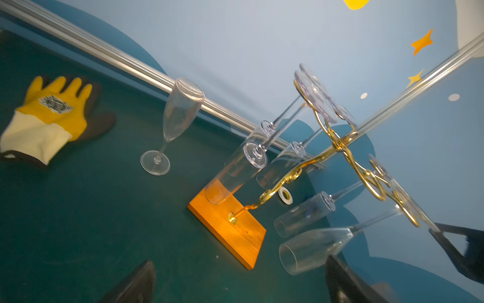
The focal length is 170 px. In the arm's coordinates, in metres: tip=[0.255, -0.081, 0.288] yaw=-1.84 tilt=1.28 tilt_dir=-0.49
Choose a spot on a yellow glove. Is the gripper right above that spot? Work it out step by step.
Yellow glove: pixel (49, 122)
Spot straight below the gripper: below the picture
Error right in the picture ≈ -0.227 m
Error up in the picture ≈ 0.236 m
Picture right, in the arm's axes = (cos(yaw), sin(yaw)) = (cos(-1.84), sin(-1.84)) = (-0.266, -0.964)
Picture up, in the arm's axes = (-sin(yaw), cos(yaw)) = (0.964, -0.266)
Move = error right * picture right + error up * picture up = -0.227 * (-0.266, -0.964) + 0.236 * (0.964, -0.266) = (0.288, 0.156) m
New position = tip + move = (0.255, -0.081) + (0.288, 0.156) = (0.543, 0.075) m
Length of the move = sqrt(0.288^2 + 0.156^2) = 0.328 m
Lined up (within 0.02 m)? 0.328 >= 0.02, so no
